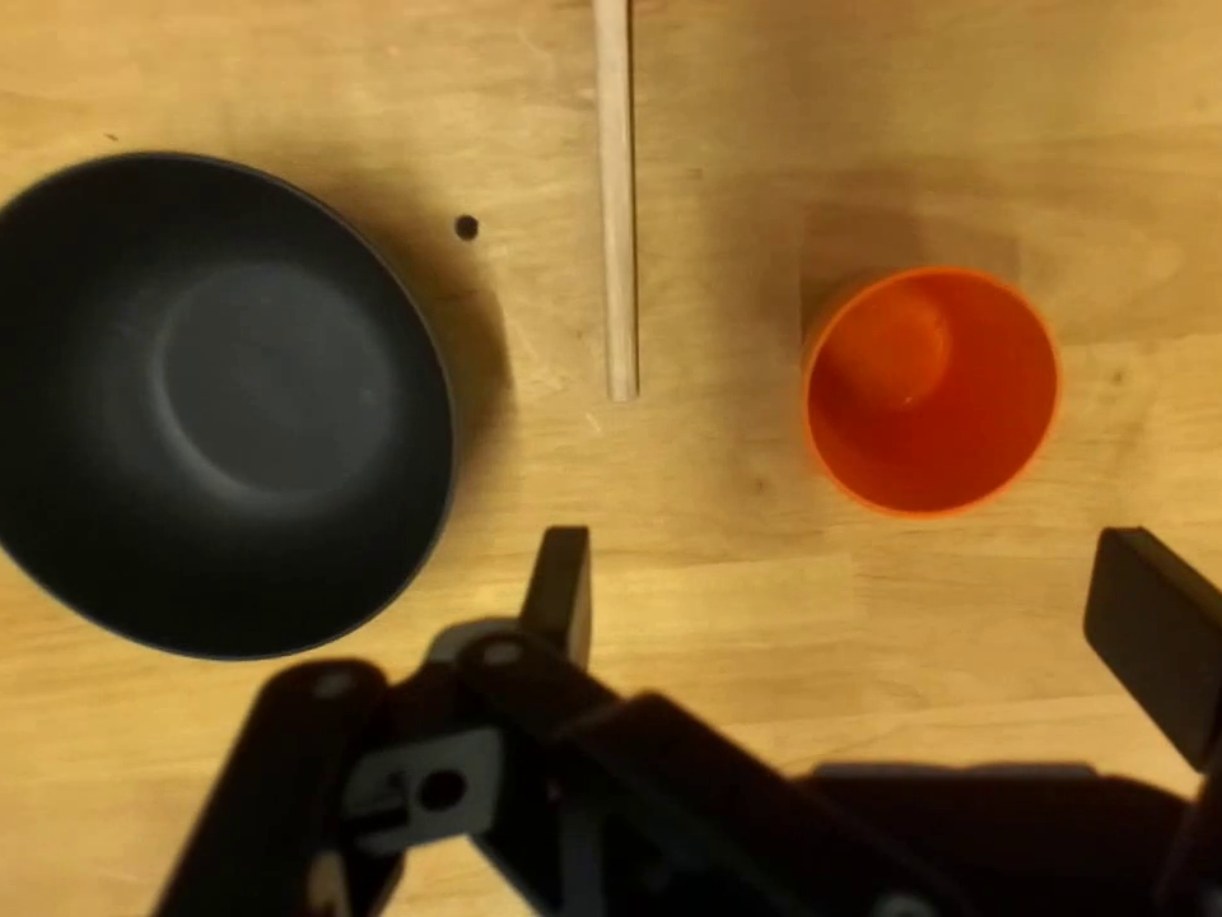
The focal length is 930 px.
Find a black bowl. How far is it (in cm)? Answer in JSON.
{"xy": [196, 409], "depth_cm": 36.7}
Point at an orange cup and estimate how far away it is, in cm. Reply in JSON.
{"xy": [936, 395], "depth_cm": 34.6}
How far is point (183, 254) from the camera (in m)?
0.340
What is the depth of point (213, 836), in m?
0.085
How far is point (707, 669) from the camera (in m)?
0.396
